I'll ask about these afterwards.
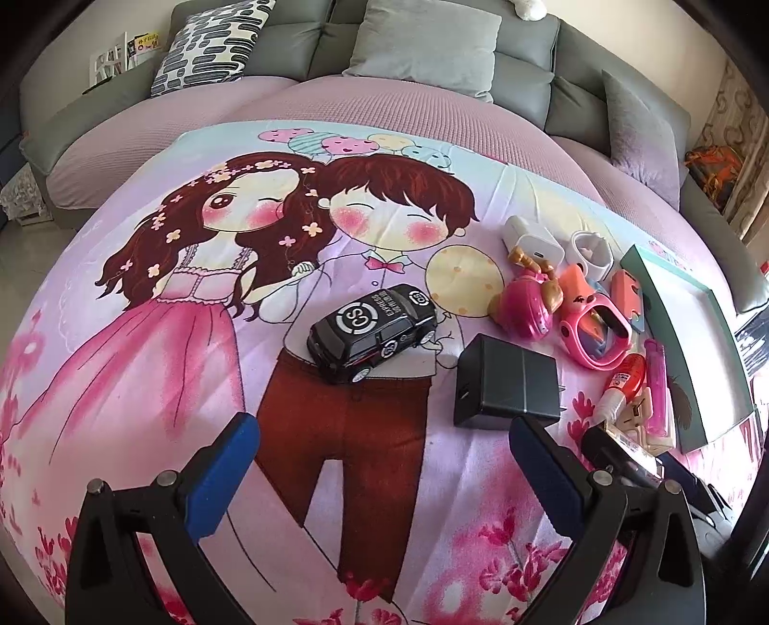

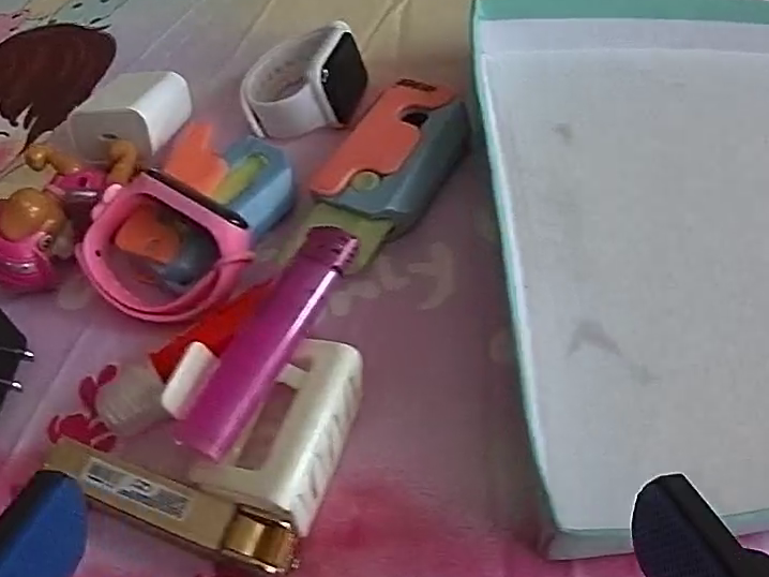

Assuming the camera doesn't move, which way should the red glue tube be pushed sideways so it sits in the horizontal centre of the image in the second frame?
right
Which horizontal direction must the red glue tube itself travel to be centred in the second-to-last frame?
left
